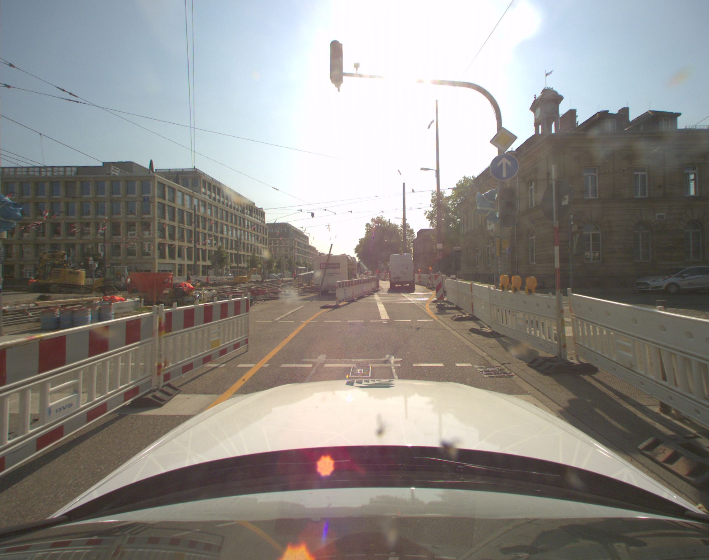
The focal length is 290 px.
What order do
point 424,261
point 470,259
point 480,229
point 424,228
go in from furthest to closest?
point 424,228 → point 424,261 → point 470,259 → point 480,229

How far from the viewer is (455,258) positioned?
219 feet

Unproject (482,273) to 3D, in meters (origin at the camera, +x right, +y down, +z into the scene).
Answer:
(13.39, -0.64, 30.09)

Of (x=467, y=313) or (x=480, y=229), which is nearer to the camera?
(x=467, y=313)

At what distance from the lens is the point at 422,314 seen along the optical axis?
9.62m

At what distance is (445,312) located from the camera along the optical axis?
32.1 ft

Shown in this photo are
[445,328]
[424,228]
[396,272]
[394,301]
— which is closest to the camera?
[445,328]

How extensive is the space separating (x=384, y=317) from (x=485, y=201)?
15.1ft

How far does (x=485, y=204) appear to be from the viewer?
6.06 m

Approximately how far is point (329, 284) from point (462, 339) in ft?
39.0

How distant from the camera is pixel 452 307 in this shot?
10604mm

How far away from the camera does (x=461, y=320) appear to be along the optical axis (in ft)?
27.1

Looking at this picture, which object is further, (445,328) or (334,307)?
(334,307)

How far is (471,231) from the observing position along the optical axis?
110 ft

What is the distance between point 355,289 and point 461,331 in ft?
26.4

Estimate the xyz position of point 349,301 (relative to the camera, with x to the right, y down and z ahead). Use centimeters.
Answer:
(-24, 98, 1394)

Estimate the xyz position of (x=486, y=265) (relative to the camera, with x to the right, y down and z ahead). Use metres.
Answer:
(13.89, -1.49, 30.16)

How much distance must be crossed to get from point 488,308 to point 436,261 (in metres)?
62.5

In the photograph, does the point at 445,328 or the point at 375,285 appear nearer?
the point at 445,328

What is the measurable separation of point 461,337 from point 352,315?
4.17m

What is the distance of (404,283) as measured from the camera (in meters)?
22.8

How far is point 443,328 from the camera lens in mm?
7376

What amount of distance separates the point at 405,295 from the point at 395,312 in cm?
643
